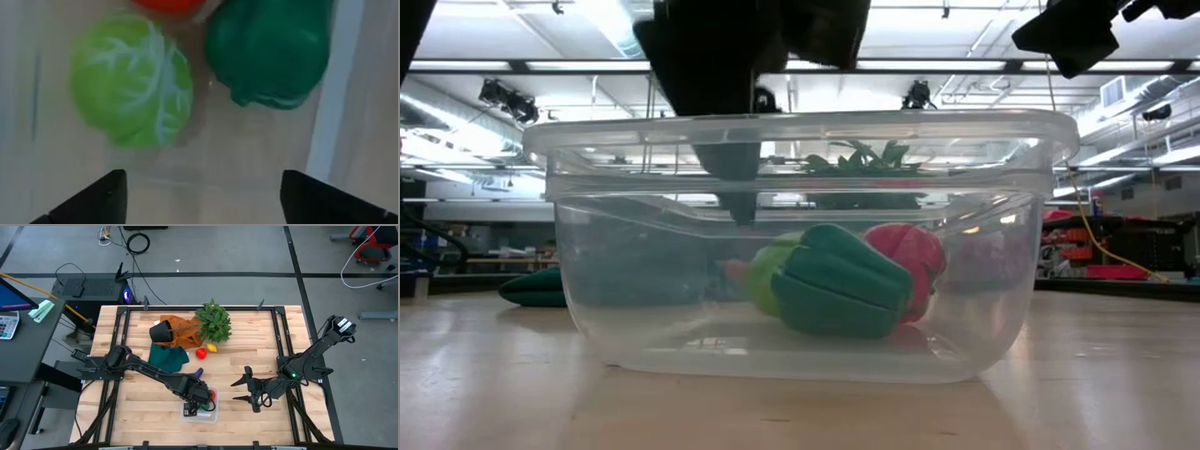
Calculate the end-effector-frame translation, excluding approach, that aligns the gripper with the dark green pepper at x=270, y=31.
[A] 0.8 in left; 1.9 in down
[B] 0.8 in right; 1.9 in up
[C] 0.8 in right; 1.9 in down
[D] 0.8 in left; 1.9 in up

[B]

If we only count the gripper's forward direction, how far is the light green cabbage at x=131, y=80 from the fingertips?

0.4 in

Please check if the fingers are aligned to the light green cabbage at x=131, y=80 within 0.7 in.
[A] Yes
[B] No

[B]

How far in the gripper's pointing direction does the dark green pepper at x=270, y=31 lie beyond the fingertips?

0.6 in

